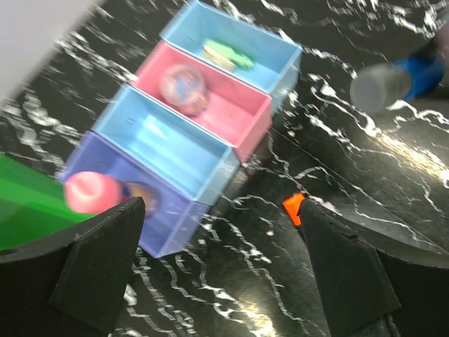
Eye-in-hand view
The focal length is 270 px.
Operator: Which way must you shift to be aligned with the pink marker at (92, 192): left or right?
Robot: left
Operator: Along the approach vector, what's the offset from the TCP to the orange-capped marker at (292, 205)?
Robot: 0.104 metres
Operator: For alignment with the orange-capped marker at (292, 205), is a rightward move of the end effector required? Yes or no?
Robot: yes
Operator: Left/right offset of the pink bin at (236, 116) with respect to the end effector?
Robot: 0.015 metres to the right
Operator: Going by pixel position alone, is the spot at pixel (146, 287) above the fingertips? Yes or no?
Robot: no
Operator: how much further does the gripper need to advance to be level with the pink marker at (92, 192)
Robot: 0.072 metres
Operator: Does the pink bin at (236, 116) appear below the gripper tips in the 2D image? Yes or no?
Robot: no
